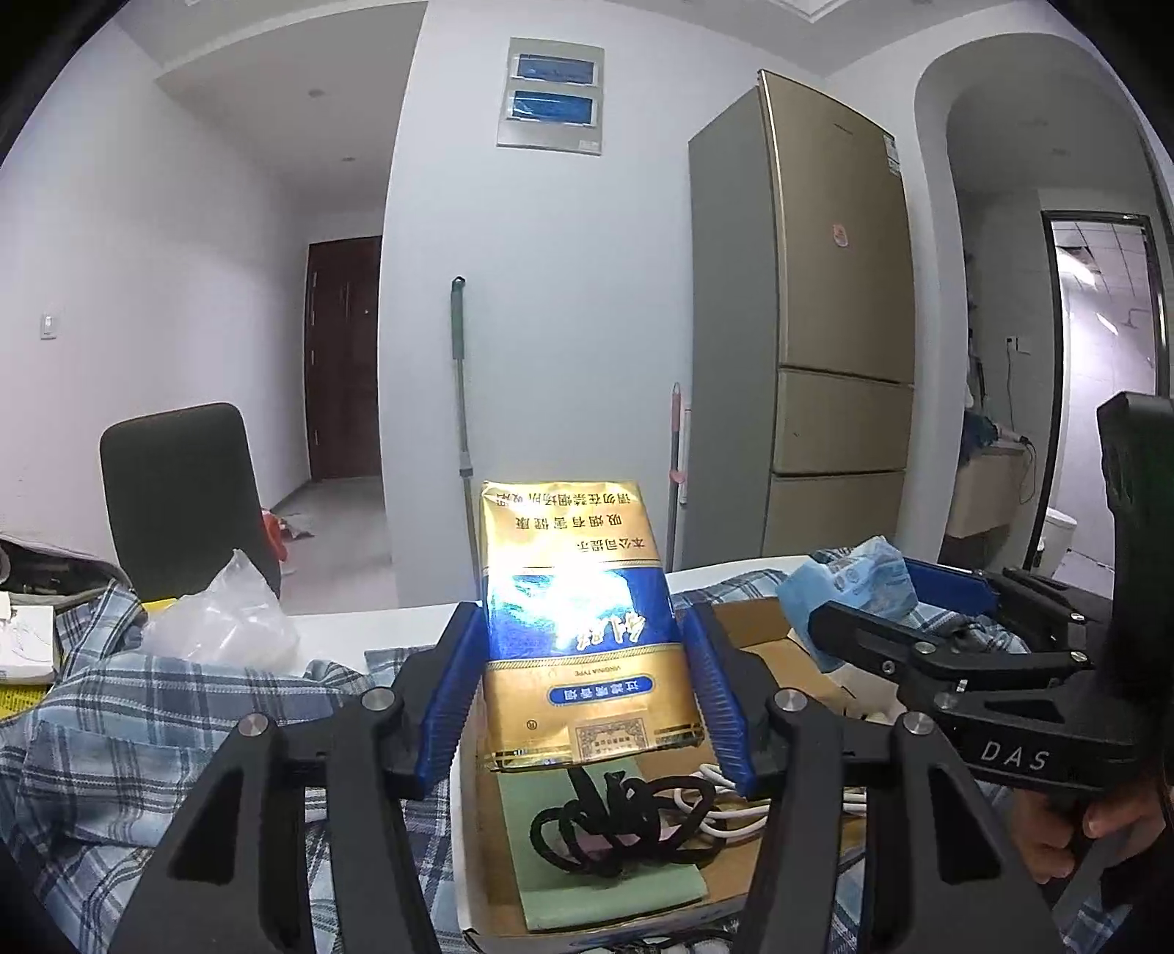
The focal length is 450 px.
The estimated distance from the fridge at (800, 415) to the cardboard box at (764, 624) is 80.4 cm.
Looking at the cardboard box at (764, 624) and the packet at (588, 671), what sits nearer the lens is the packet.
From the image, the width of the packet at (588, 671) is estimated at 5.0 cm.
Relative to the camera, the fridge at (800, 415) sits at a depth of 95.4 cm.
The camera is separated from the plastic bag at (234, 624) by 21.7 cm.
